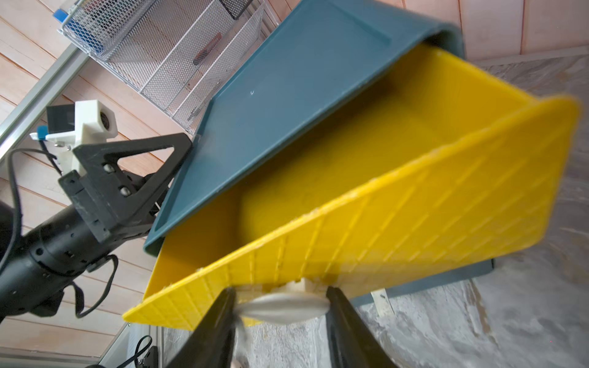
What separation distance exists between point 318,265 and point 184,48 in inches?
19.87

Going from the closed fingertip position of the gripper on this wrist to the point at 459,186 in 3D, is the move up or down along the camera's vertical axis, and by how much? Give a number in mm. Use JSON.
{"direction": "up", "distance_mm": 49}

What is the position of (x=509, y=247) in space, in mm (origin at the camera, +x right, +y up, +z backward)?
(94, -25, -85)

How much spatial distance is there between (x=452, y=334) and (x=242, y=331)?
11.02 inches

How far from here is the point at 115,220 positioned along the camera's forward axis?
0.484ft

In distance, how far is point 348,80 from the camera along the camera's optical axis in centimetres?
8.7

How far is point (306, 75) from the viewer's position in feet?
0.386

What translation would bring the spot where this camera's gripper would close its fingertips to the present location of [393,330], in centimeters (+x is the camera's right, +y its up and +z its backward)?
(11.4, -9.2, -11.6)

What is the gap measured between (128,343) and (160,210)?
625mm

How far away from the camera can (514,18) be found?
0.900 ft

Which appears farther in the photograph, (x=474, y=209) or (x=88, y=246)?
(x=88, y=246)

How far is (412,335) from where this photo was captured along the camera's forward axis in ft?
0.654

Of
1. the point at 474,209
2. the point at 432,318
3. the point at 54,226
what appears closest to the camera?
the point at 474,209

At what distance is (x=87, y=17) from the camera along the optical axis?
320mm

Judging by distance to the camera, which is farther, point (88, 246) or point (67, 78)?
point (67, 78)

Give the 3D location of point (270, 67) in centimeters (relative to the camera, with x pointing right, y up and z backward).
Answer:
(-1.0, 8.8, -17.1)

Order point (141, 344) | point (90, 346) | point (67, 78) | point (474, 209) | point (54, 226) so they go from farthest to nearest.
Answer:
point (90, 346), point (141, 344), point (67, 78), point (54, 226), point (474, 209)

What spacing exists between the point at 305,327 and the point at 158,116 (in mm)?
518

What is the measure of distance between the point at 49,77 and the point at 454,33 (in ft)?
2.000

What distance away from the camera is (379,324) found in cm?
22.2

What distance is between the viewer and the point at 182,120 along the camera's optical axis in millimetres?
483

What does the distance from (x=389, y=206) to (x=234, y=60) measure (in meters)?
0.541

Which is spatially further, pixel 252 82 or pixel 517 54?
pixel 517 54

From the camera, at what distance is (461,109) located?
0.267 feet

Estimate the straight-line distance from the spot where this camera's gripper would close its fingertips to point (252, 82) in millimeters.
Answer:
163

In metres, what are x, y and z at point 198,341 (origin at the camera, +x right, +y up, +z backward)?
(-0.026, -0.046, -0.063)

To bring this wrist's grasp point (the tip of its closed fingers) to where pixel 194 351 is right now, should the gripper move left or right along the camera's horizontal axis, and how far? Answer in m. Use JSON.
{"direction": "left", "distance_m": 0.026}
